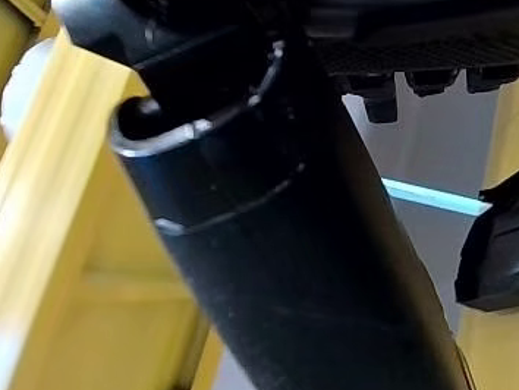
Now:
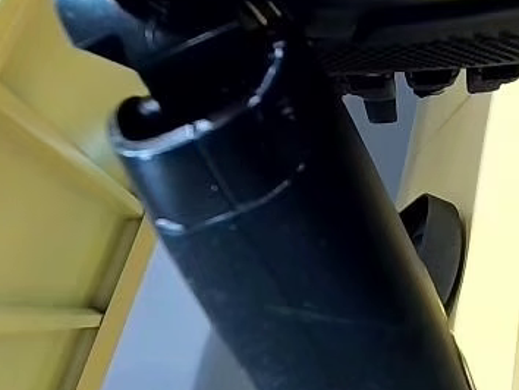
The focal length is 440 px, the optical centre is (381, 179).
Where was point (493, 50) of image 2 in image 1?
on the gripper
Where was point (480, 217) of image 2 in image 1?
out of view
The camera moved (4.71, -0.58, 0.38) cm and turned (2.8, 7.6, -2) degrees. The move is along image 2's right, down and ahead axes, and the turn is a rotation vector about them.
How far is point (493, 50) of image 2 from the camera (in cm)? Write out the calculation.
In image 1: it moves with the camera, so can't triangulate
Depth ≈ 7.0 cm
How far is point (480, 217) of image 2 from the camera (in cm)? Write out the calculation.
In image 1: out of view, so can't triangulate
Depth ≈ 40.2 cm
